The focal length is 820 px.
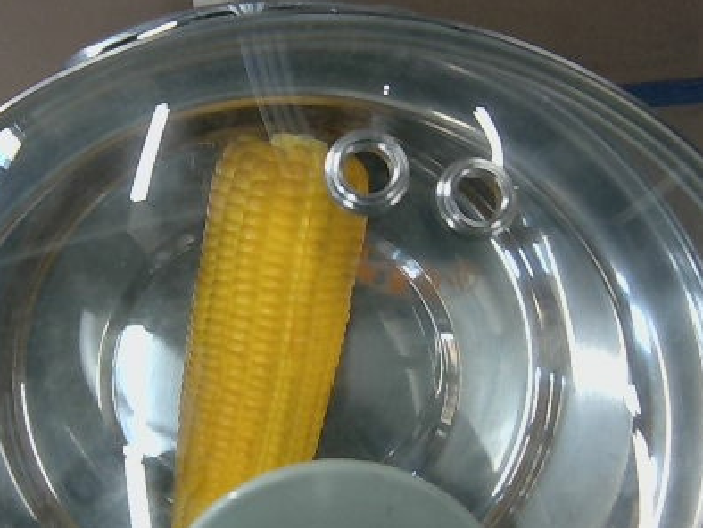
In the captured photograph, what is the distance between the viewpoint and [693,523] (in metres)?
0.225

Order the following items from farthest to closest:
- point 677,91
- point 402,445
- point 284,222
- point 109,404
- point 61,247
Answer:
point 677,91 > point 402,445 > point 109,404 > point 284,222 > point 61,247

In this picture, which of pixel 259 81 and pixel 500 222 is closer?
pixel 259 81

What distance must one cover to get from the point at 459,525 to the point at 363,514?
0.71 inches

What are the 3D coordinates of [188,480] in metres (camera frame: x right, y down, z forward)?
(-0.053, 0.071, 0.263)

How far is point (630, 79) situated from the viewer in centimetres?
34.2

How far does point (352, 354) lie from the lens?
1.014 ft

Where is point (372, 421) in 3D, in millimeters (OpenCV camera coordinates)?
(8, 60, 312)

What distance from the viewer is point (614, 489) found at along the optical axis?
9.96 inches

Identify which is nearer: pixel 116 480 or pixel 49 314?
pixel 49 314

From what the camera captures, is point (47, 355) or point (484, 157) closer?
point (484, 157)

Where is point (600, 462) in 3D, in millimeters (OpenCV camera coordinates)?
(77, 62, 259)

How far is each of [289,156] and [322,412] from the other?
8.6 cm

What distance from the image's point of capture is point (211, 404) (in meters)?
0.256

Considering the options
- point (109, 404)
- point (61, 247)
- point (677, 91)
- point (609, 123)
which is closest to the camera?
point (609, 123)

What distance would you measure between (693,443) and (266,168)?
13.8 cm

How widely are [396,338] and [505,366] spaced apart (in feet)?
0.136

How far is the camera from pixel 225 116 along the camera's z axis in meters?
0.208

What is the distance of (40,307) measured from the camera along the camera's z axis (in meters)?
0.232

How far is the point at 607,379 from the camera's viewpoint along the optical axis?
25.0 centimetres

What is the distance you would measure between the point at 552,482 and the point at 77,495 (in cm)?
15.6

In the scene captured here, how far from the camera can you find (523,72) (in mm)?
193

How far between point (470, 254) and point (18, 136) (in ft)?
0.494
